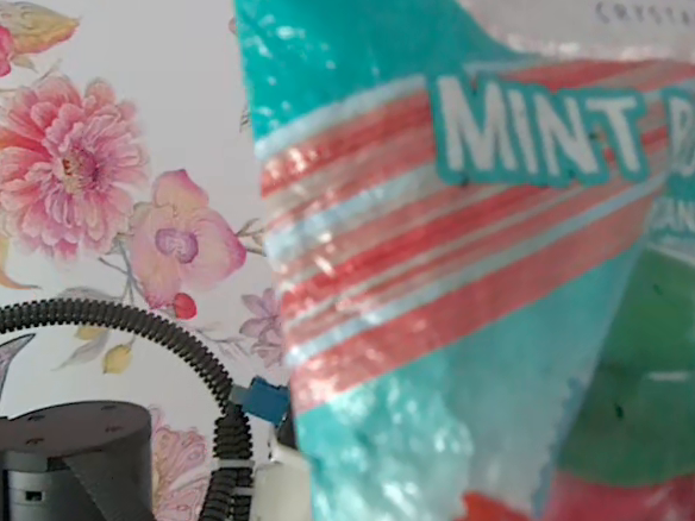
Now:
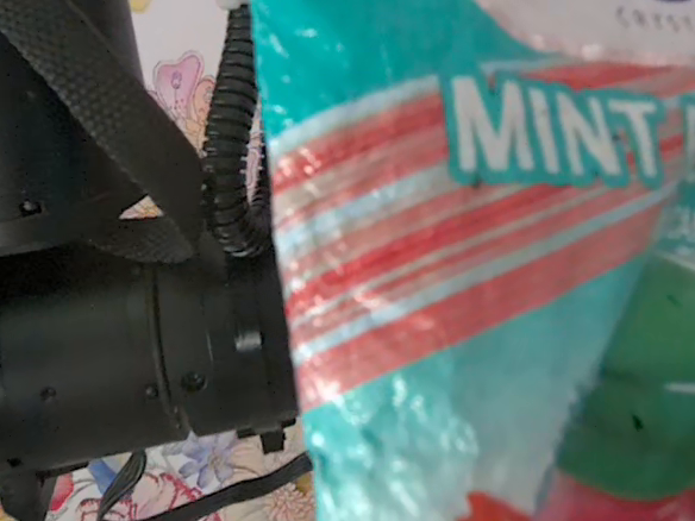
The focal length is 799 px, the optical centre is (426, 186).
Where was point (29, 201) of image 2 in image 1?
out of view
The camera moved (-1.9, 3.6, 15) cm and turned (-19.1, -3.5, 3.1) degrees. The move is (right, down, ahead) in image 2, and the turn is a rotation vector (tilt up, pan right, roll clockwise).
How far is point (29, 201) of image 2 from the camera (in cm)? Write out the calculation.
In image 1: out of view, so can't triangulate
Depth ≈ 16.0 cm
